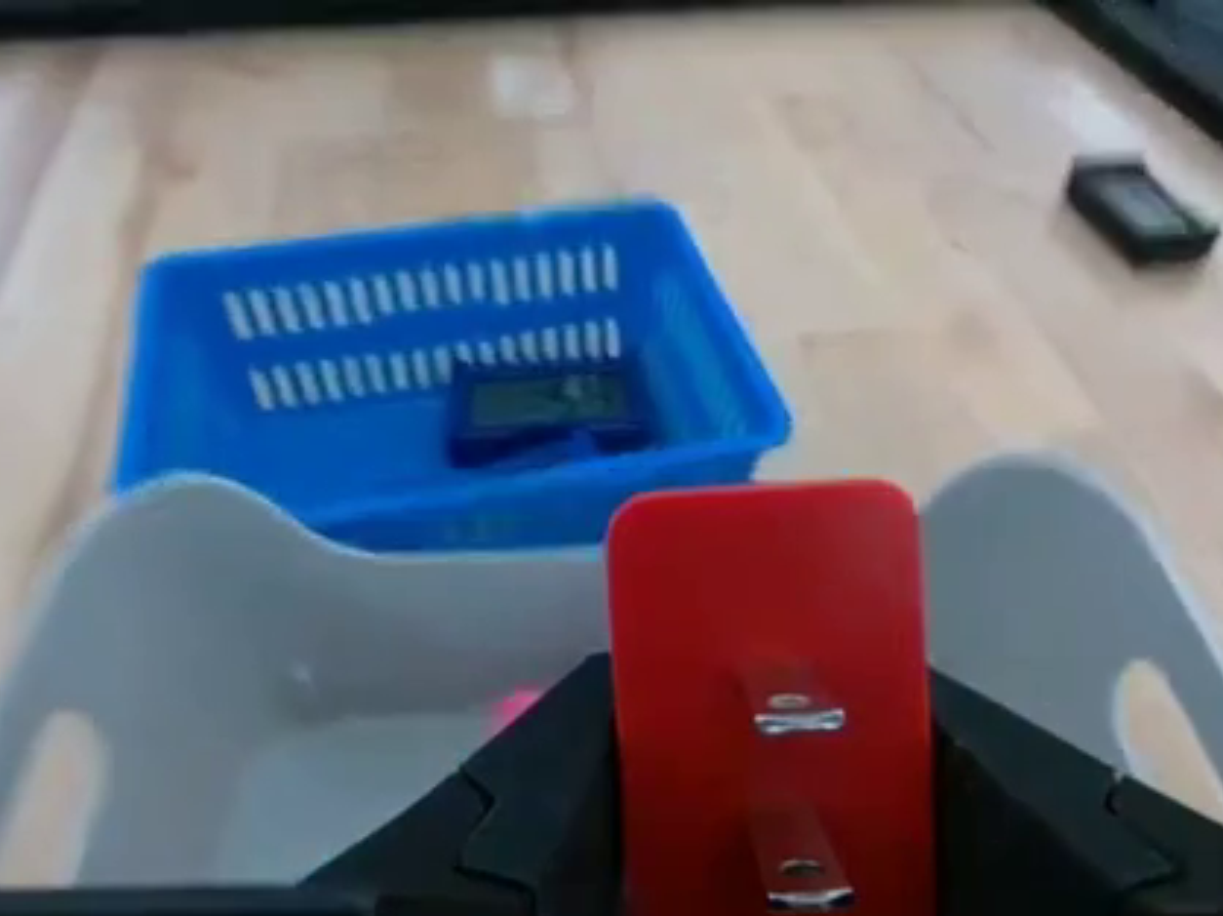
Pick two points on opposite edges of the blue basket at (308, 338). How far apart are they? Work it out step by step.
True size ~ 14.9 cm
Edge pixels: (123, 421), (755, 357)
Size in pixels = sqrt((755 - 123)**2 + (421 - 357)**2) = 635 px
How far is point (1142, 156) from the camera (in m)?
0.436
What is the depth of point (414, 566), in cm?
19.9
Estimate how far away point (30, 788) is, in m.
0.212
